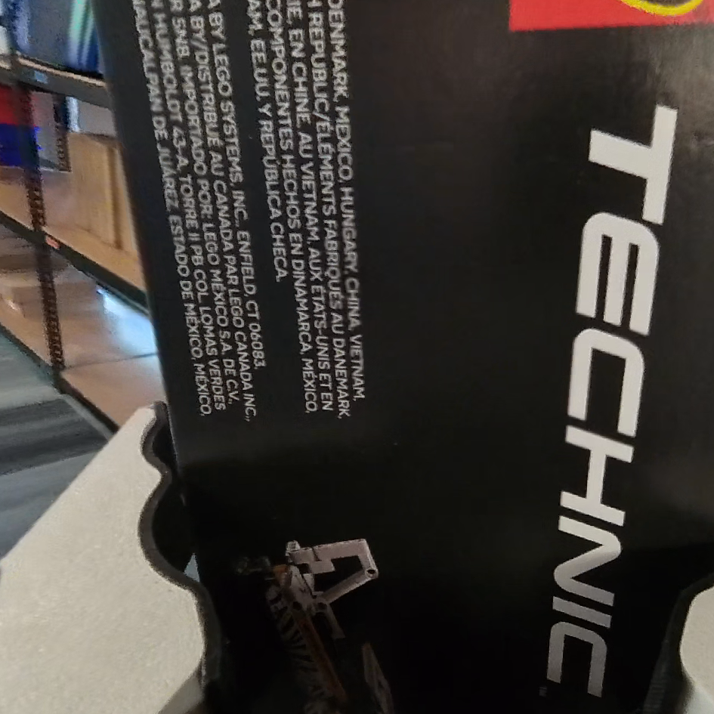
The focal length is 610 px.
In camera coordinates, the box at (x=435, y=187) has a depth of 76 millimetres.
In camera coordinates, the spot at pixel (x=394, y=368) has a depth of 83 millimetres.
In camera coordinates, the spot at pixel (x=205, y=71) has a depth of 81 millimetres.
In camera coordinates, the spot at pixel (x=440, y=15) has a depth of 71 millimetres.
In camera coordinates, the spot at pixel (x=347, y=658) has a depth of 99 millimetres.
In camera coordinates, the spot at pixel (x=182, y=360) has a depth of 93 millimetres.
